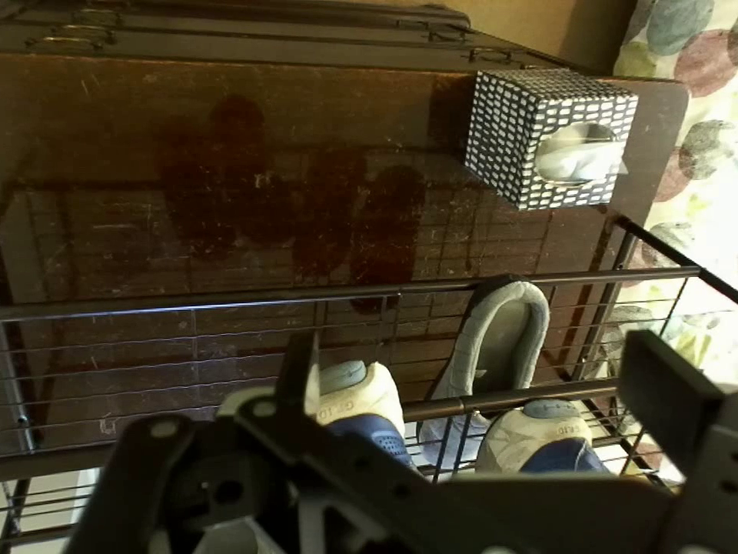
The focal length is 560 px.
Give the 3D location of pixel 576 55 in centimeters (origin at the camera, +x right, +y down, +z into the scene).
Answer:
(54.3, -57.8, 148.1)

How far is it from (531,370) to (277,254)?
319 mm

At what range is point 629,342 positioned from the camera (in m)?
0.154

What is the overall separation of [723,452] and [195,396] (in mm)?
732

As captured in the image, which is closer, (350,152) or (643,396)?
(643,396)

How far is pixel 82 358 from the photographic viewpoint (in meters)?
0.670

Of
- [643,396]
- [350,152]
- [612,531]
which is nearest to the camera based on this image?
[612,531]

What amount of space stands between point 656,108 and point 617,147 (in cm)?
22.2

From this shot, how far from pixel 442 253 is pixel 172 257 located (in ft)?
1.099

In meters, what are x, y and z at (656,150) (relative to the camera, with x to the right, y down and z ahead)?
(0.381, -0.168, 0.754)

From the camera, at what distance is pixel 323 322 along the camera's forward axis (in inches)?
29.74

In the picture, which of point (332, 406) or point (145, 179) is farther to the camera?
point (145, 179)

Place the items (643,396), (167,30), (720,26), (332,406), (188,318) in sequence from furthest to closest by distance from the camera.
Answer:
(720,26)
(167,30)
(188,318)
(332,406)
(643,396)

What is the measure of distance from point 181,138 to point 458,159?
0.314 meters

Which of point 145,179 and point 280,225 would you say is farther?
point 280,225

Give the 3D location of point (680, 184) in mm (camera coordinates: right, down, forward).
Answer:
(720, -214, 1311)

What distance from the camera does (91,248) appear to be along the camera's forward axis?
24.02 inches

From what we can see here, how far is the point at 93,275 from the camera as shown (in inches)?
24.54

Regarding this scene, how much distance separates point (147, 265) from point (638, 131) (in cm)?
62.8

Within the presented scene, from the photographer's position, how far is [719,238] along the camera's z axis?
1.385 metres

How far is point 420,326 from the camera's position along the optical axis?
2.628 feet

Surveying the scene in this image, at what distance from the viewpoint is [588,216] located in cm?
78.0

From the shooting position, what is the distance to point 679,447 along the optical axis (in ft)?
0.430
